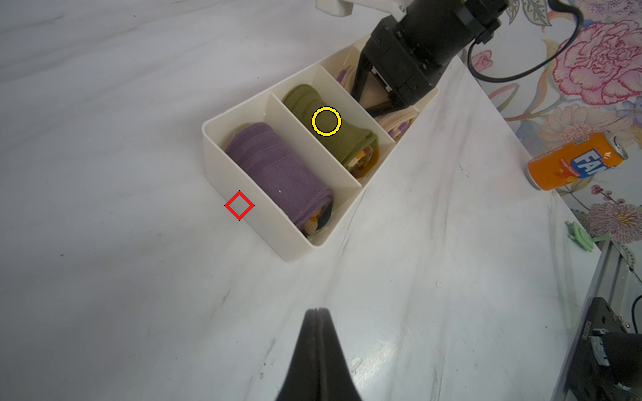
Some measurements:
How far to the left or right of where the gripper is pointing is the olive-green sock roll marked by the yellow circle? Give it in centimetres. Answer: Estimate: 1.1 cm right.
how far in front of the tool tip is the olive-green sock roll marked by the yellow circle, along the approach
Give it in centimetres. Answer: Roughly 16.7 cm ahead of the tips.
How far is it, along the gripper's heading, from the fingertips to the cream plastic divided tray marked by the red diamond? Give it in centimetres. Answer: Looks like 11.5 cm.
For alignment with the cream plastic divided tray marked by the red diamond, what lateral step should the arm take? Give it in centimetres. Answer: Probably 6.8 cm left.
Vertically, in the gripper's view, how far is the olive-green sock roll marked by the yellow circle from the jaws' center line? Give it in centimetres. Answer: Go 4.9 cm up.
